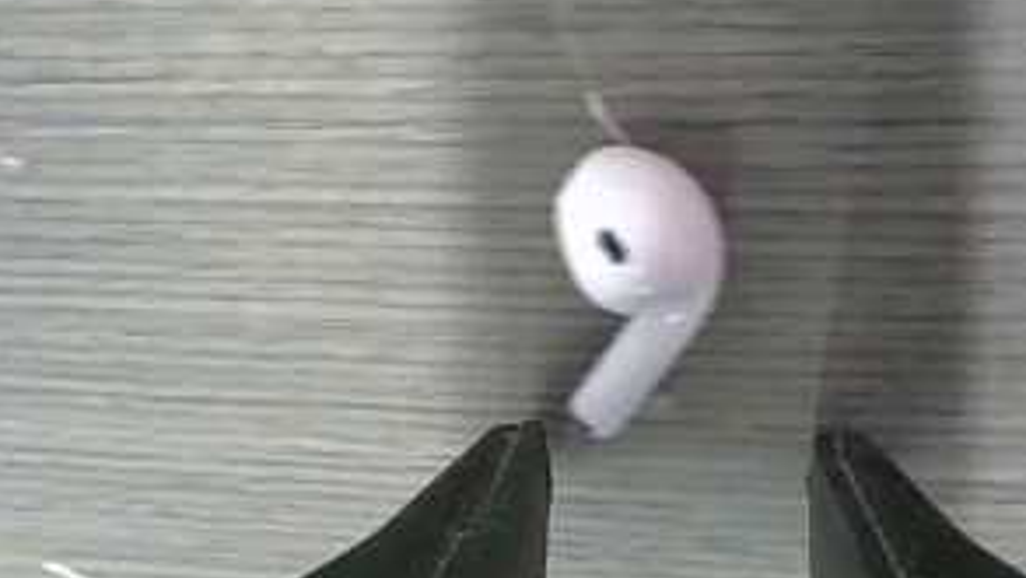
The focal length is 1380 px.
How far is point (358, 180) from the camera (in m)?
0.143
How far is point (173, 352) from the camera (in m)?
0.156
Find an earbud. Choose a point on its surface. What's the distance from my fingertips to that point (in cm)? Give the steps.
Where the fingertips would meet: pixel (675, 461), depth ≈ 14.9 cm
Earbud: pixel (639, 225), depth ≈ 13.2 cm
Forward = object depth − fingertip depth = 13.2 − 14.9 = -1.7 cm
Right of the fingertips ≈ -0.3 cm
Down from the fingertips ≈ -2.5 cm
Straight-line distance = √(forward² + right² + down²) = √((-1.7)² + (-0.3)² + (-2.5)²) = 3.0 cm
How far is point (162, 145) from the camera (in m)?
0.145
